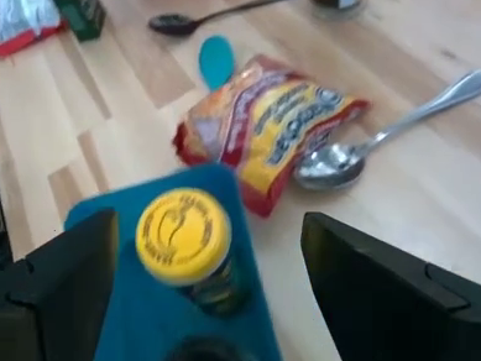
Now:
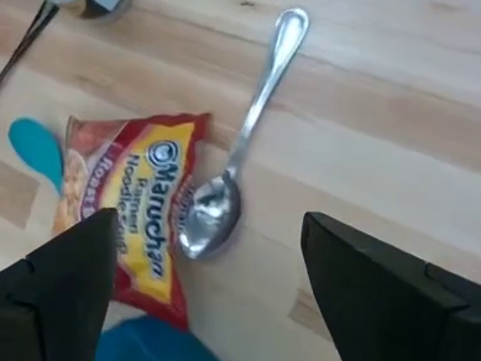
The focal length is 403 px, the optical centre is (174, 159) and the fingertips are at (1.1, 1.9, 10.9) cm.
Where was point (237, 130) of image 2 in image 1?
[385, 125]
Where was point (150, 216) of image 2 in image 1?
[297, 119]
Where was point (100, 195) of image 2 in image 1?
[264, 90]
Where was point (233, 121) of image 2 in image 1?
[385, 119]
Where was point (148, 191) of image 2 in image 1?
[305, 106]
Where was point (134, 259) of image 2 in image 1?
[262, 143]
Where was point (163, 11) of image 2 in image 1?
[376, 32]
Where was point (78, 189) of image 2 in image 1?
[245, 83]
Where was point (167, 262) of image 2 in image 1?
[286, 159]
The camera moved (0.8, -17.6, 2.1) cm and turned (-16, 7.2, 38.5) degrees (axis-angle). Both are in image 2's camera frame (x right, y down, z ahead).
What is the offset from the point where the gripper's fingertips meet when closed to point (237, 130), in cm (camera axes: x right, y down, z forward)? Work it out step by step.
In image 1: (385, 125)
Lens distortion: small
With the camera's turn undone = (385, 125) rotated by (16, -7.2, -38.5) degrees = (239, -100)
Shift in y = -100 - 130 = -230 px
Pixels from centre = -100 - 159 = -259 px
Depth = (focal length × move down - pixels from centre × move ahead) / shift = (403 × (-17.6) - (-259) × 2.1) / (-230) = (-7092.8 - (-543.9)) / (-230) = -6548.9 / (-230) = 28.5 cm
Right of the camera = (x - centre x) × depth / focal length = (237 - 174) × 28.5 / 403 = 4.5 cm
Down from the camera = (y - centre y) × depth / focal length = (130 - 159) × 28.5 / 403 = -2.1 cm
From the fingertips = (right, down, depth) - fingertips = (4.5, -2.1, 28.5) - (1.1, 1.9, 10.9) = (3.4, -4.0, 17.6) cm
Between the fingers? no
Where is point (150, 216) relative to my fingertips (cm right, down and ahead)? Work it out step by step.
In image 1: (297, 119)
Lens distortion: small
With the camera's turn undone = (297, 119) rotated by (16, -7.2, -38.5) degrees = (163, -48)
Shift in y = -48 - 216 = -264 px
Pixels from centre = -48 - 159 = -207 px
Depth = (focal length × move down - pixels from centre × move ahead) / shift = (403 × (-17.6) - (-207) × 2.1) / (-264) = (-7092.8 - (-434.7)) / (-264) = -6658.1 / (-264) = 25.2 cm
Right of the camera = (x - centre x) × depth / focal length = (150 - 174) × 25.2 / 403 = -1.5 cm
Down from the camera = (y - centre y) × depth / focal length = (216 - 159) × 25.2 / 403 = 3.6 cm
From the fingertips = (right, down, depth) - fingertips = (-1.5, 3.6, 25.2) - (1.1, 1.9, 10.9) = (-2.6, 1.7, 14.3) cm
Between the fingers? no
